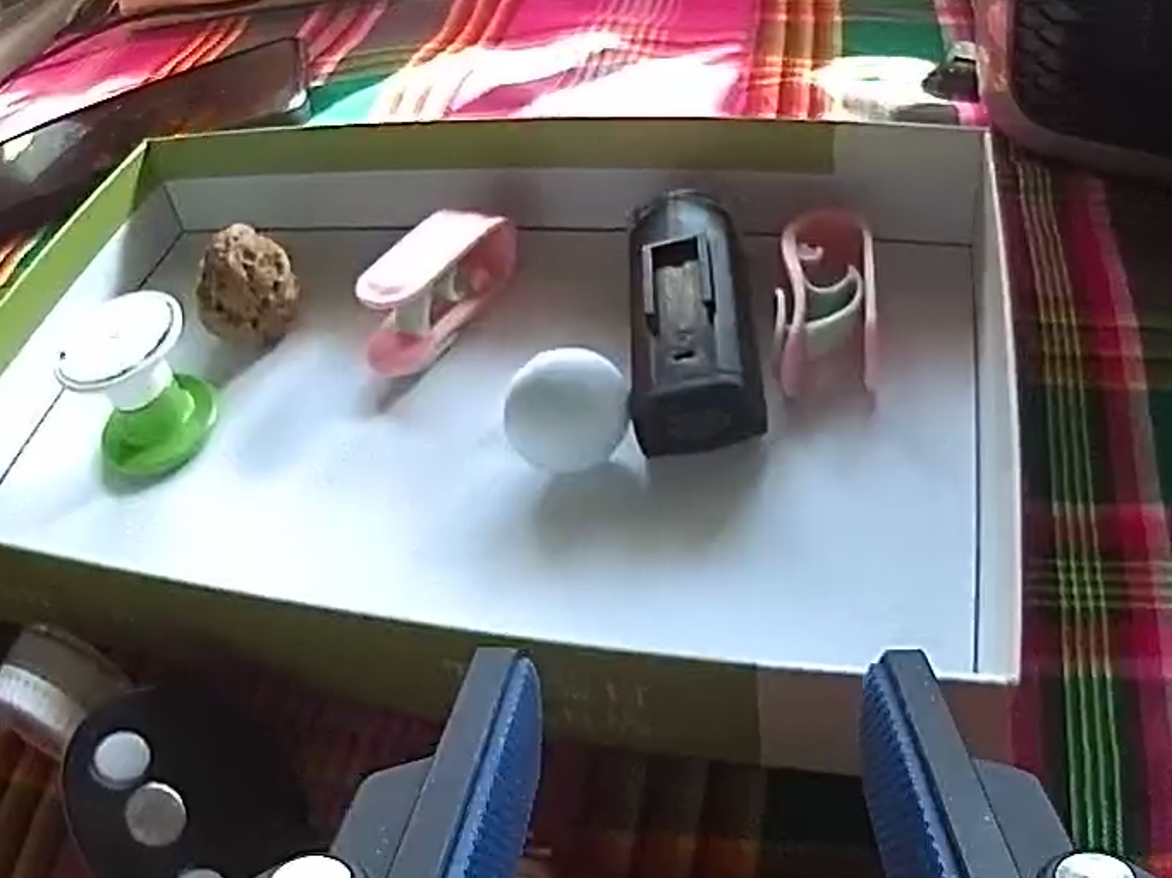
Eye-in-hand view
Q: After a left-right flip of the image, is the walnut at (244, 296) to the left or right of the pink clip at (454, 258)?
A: right
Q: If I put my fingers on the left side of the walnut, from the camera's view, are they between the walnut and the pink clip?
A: no
